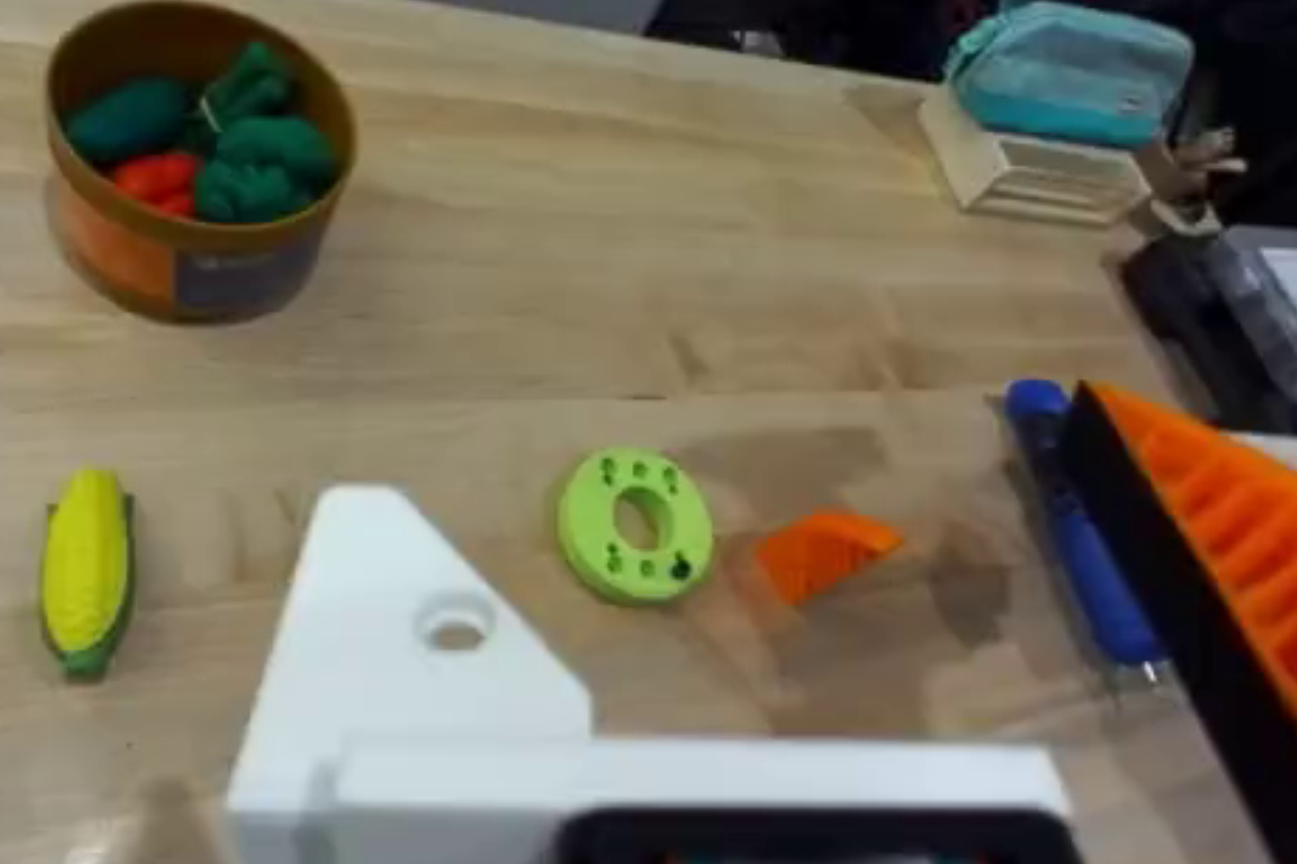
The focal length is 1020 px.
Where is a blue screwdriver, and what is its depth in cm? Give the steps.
Position in the image: (1109, 634)
Opposite edges: (1026, 381), (1135, 665)
Size in pixels = sqrt((1135 - 1026)^2 + (665 - 381)^2) = 304 px
Actual size ≈ 20.2 cm
Distance from the camera = focal length * actual size / size in pixels = 1020 * 20.2 / 304 = 67.8 cm
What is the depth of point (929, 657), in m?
0.622
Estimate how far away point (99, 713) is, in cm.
42.9
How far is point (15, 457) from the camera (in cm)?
46.4
